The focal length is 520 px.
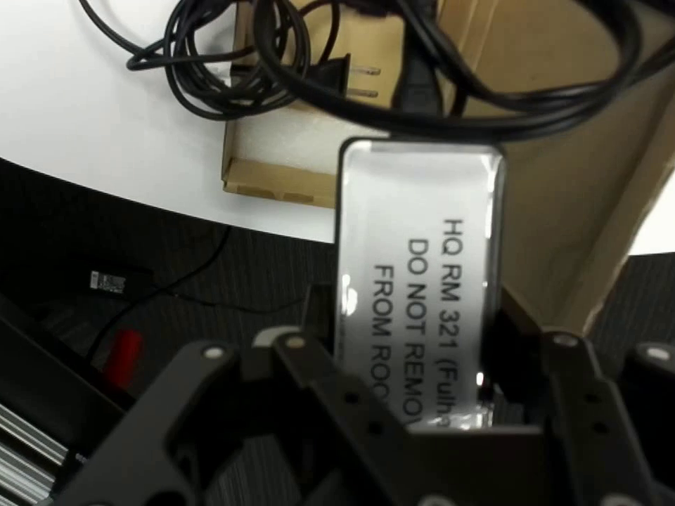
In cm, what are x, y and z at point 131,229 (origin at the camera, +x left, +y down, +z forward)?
(51.8, -6.0, 126.9)

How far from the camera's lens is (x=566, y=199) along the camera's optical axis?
0.223 meters

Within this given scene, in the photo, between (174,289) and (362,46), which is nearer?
(362,46)

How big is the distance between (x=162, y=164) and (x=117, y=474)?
0.298 metres

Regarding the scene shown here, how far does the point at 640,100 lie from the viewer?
0.190m

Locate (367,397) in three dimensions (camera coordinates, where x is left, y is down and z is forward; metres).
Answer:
(-0.005, 0.027, 0.096)

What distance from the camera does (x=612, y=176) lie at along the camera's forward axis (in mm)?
201

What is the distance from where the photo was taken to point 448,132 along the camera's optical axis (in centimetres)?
13.6

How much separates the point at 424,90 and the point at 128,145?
260 millimetres

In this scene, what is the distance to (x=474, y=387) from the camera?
0.466 feet

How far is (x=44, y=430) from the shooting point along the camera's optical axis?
334 millimetres

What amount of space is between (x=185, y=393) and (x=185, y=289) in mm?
1324

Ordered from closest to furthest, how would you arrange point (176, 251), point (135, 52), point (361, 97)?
point (135, 52) < point (361, 97) < point (176, 251)

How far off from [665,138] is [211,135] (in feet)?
0.838

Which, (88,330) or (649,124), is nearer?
(649,124)

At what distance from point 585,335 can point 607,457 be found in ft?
0.483

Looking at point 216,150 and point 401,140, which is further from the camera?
point 216,150

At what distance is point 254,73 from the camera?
11.73 inches

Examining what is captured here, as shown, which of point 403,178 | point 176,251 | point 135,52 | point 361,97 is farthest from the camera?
point 176,251

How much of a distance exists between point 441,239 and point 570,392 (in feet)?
0.172

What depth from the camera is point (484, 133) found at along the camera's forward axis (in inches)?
5.37

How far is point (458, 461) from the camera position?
8.9 cm

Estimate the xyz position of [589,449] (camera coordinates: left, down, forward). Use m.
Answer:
(-0.039, 0.031, 0.083)
